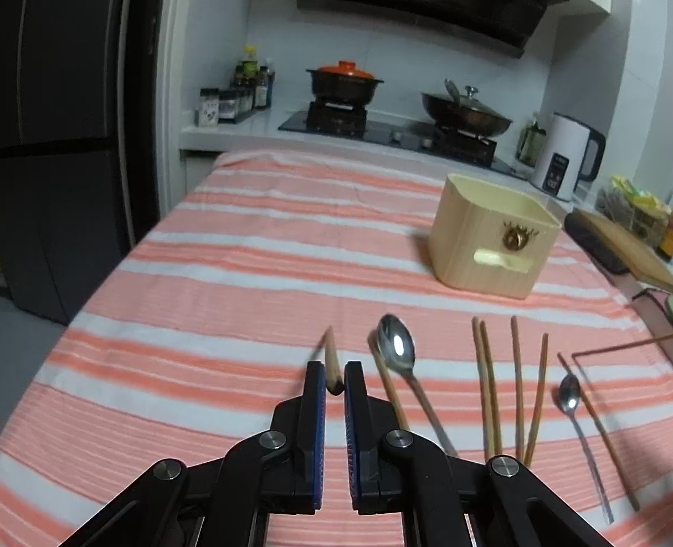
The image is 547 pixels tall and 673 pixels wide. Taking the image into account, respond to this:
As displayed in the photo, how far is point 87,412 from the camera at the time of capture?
0.696 ft

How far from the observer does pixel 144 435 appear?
0.700ft

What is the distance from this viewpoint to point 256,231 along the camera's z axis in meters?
0.484

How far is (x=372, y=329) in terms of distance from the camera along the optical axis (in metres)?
0.360

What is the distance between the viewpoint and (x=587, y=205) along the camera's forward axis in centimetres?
88.3

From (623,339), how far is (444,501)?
0.579 meters

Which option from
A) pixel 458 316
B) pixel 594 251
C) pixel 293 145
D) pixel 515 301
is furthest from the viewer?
pixel 293 145

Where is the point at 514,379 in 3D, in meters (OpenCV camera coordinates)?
(0.192, 0.113, 0.321)

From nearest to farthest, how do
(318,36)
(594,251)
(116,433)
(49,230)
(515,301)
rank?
(116,433), (515,301), (594,251), (49,230), (318,36)

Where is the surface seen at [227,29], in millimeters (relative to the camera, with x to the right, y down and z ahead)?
(-353, -813, 881)

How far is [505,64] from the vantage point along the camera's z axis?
110.0cm

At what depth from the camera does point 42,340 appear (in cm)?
104.6

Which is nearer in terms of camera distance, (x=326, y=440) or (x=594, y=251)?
(x=326, y=440)

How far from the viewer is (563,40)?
0.936 meters

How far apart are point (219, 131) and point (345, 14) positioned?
76.0 centimetres

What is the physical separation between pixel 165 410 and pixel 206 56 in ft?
3.124

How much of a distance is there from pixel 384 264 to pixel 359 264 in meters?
0.037

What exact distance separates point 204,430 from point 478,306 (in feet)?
1.177

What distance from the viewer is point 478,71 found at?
113.6cm

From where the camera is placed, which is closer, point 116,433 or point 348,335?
point 116,433

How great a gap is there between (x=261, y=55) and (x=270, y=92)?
0.578 ft

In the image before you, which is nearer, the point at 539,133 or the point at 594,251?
the point at 594,251

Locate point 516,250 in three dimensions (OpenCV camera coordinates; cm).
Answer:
(24.1, -3.2, 41.3)
